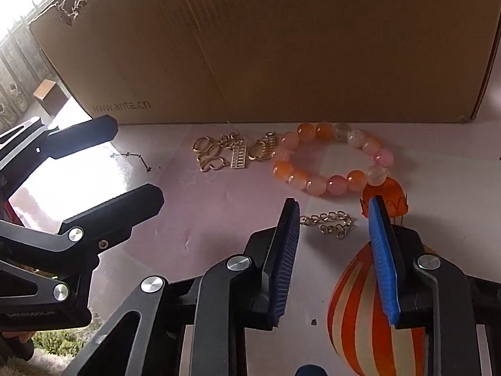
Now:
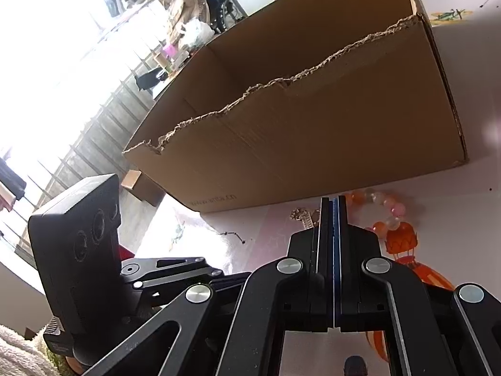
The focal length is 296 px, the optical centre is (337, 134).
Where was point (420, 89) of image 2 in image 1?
[475, 0]
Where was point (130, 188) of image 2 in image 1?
[41, 99]
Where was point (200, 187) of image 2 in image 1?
[108, 84]
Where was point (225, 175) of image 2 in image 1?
[146, 68]
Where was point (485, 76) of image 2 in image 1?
hidden
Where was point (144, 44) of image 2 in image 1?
out of view
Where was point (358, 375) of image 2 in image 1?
out of view
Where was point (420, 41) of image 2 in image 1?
out of view
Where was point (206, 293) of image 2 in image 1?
on the gripper
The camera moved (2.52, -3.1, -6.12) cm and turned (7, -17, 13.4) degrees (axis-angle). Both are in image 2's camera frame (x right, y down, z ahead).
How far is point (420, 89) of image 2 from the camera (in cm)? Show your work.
Same point in image 1: (475, 0)
Lens distortion: too large to triangulate
Depth by eye ≈ 14.6 cm
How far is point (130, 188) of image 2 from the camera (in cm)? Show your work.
Same point in image 1: (41, 99)
Lens distortion: too large to triangulate
Depth by eye ≈ 134.3 cm
